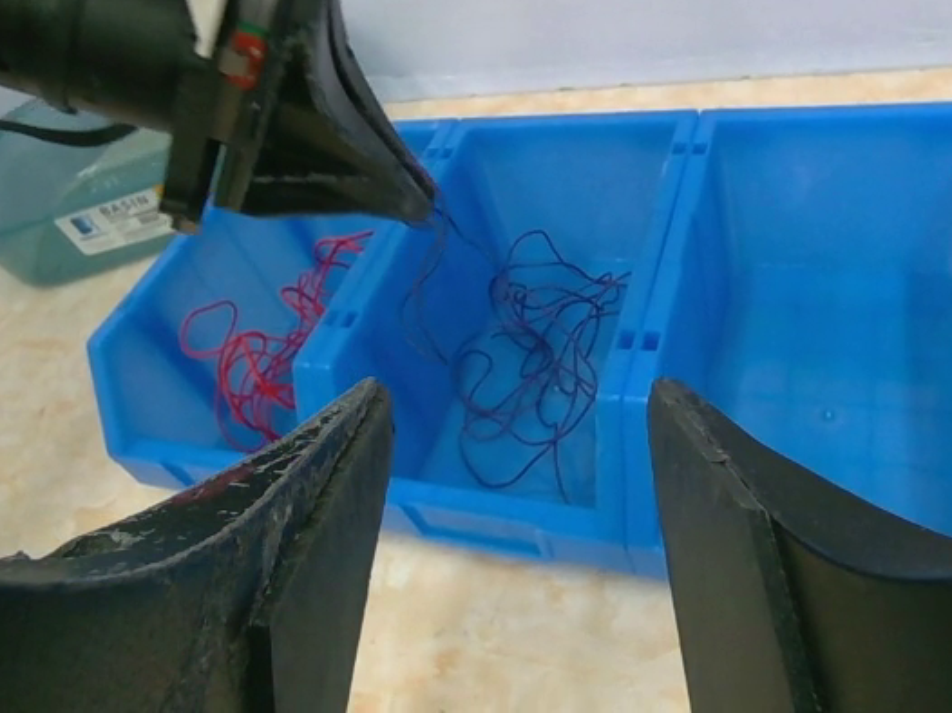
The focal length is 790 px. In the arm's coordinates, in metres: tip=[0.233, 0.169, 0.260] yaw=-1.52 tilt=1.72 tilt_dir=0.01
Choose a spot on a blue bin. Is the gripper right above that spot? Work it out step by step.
Blue bin: at (844, 315)
Where the gripper would land: below the picture
Offset right in the picture ~ 0.127 m
Offset up in the picture ~ 0.229 m
Picture right, in the arm's axes = (cos(yaw), sin(yaw)) = (cos(-1.52), sin(-1.52)) = (0.051, -0.999)
Picture up, in the arm's axes = (-sin(yaw), cos(yaw)) = (0.999, 0.051)
Move = offset right * picture right + offset up * picture up = 0.127 * (0.051, -0.999) + 0.229 * (0.999, 0.051) = (0.235, -0.115) m
Target = tip + move = (0.233, 0.169) + (0.235, -0.115) = (0.468, 0.054) m
Distance to move = sqrt(0.235**2 + (-0.115)**2) = 0.262 m
Lined up (within 0.02 m)? 0.262 >= 0.02, so no
